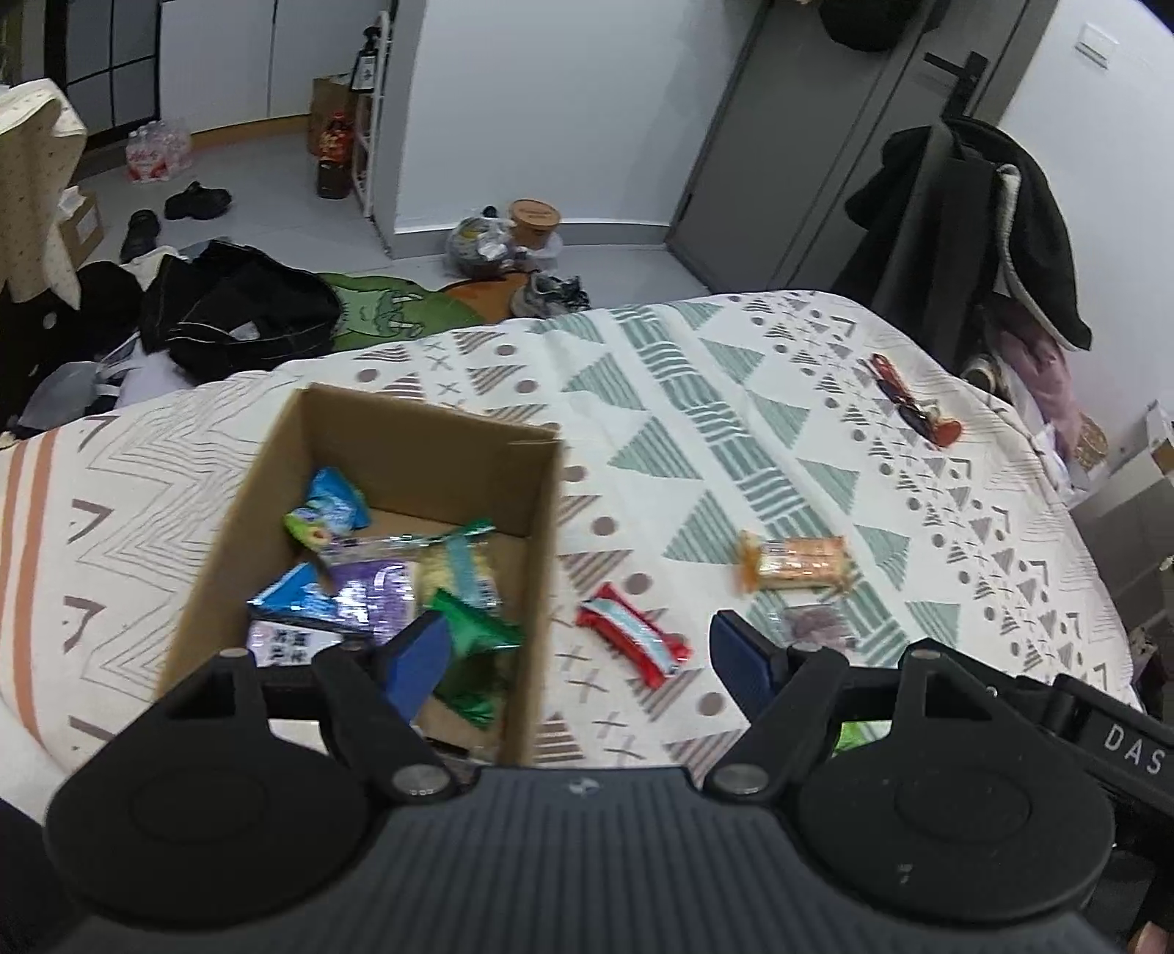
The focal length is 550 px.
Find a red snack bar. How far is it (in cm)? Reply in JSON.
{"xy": [635, 635], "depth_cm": 31.4}
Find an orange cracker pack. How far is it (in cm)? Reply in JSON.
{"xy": [797, 562], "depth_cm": 37.0}
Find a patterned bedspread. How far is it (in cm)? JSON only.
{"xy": [734, 412], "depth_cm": 49.1}
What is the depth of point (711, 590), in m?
0.367
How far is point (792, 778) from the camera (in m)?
0.061
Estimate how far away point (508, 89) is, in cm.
103.9
